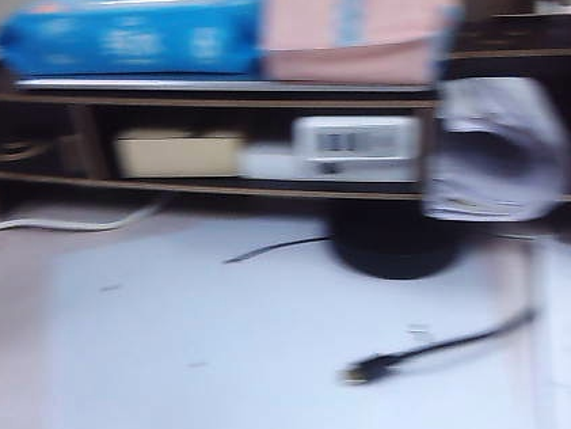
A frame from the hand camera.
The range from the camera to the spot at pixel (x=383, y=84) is 39.4 cm.
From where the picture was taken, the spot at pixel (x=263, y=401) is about 31.5 cm away.
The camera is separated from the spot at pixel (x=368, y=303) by 38.5 cm.
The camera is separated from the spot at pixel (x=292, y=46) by 38.3 cm.
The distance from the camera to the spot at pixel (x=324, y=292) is 39.8 cm.
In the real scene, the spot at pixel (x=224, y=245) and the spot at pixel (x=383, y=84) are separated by 16.4 cm, point to point.
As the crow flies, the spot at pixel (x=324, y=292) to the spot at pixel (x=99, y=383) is 14.9 cm.
